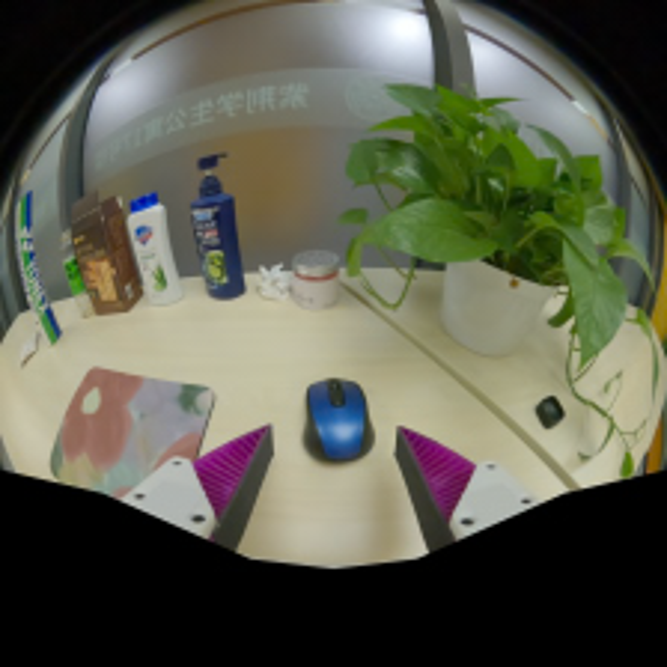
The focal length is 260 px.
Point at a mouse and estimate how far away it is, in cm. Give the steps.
Location: (337, 427)
Edges: (308, 419), (367, 419)
Span in pixels = 367 - 308 = 59 px
Real span ≈ 5.0 cm
Depth = focal length · real span / span in pixels = 260 · 5.0 / 59 = 22.0 cm
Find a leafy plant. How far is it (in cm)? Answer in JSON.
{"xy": [471, 189], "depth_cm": 24.0}
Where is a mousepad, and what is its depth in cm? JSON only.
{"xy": [126, 442], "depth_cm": 19.3}
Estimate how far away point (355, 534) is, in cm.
15.8
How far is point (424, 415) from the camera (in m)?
0.251
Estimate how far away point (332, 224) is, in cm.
53.9
